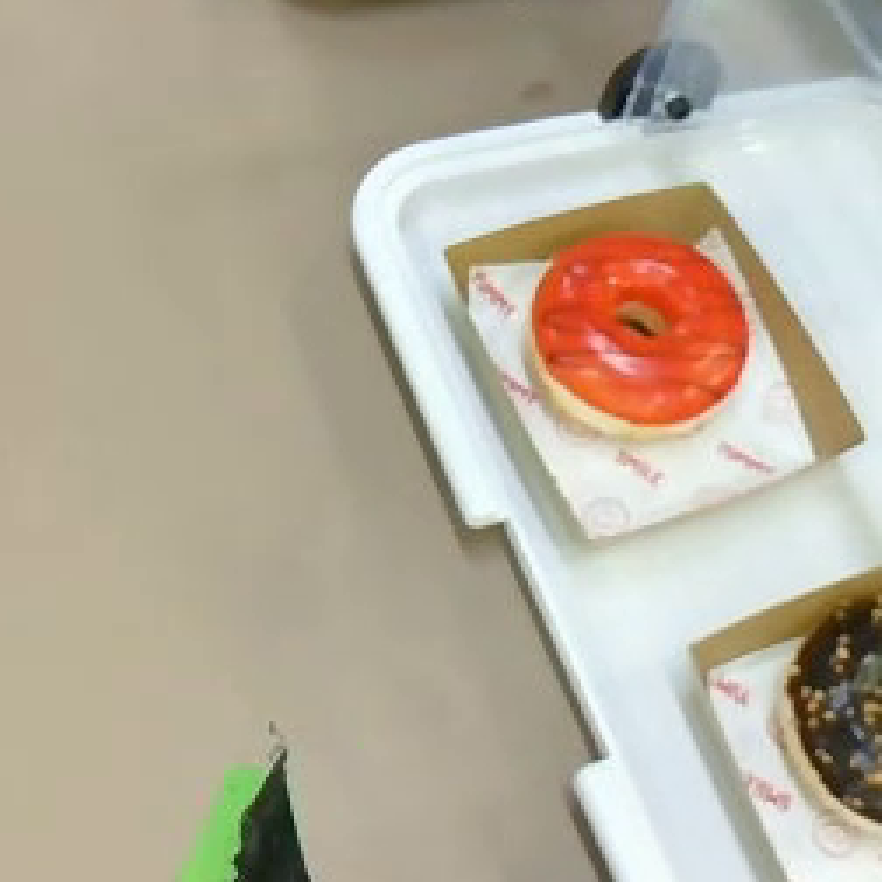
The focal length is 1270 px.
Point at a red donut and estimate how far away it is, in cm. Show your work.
Position in the image: (635, 316)
Endpoints: (533, 336), (747, 336)
Size in the image = 747 - 533 = 214 px
True size: about 8.7 cm
Depth = focal length * true size / size in the image = 1270 * 8.7 / 214 = 51.6 cm
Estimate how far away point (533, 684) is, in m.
0.46
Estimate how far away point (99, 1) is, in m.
0.58
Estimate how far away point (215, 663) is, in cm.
44.0
